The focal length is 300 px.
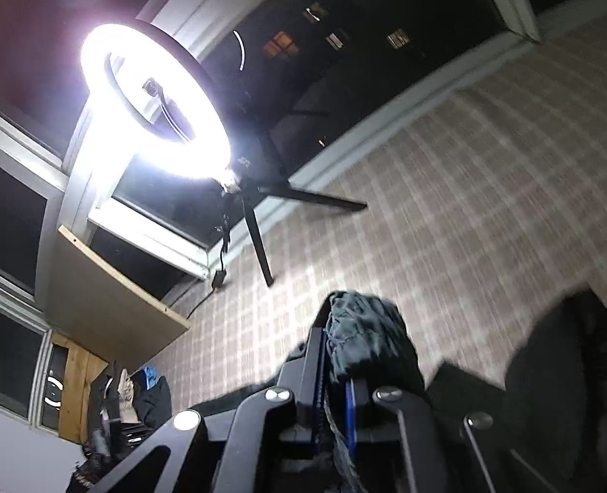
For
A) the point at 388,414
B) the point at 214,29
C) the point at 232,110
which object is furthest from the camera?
the point at 232,110

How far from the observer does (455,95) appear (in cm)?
45.0

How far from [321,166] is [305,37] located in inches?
9.82

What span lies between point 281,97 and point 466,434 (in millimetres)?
505

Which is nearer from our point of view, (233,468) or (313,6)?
(233,468)

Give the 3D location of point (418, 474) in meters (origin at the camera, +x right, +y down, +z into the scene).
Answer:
(0.023, 0.048, 0.045)

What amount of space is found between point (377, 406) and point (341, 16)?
507mm

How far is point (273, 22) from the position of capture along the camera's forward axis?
1.188 ft

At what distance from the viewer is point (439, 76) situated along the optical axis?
0.446 metres

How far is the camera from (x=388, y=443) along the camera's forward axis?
2.39 inches

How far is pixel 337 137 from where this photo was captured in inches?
20.60

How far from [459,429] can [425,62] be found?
0.559 metres

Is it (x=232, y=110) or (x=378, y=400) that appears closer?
(x=378, y=400)

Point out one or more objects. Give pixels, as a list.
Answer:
- ring light [154,101]
- black tripod [260,246]
- carpet [526,207]
- black garment [589,391]

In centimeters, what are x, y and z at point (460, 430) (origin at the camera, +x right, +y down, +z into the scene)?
(4.0, 4.8, 5.9)

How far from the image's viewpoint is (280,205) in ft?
2.077

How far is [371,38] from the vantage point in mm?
396

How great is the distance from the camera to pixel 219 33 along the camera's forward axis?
0.317 metres
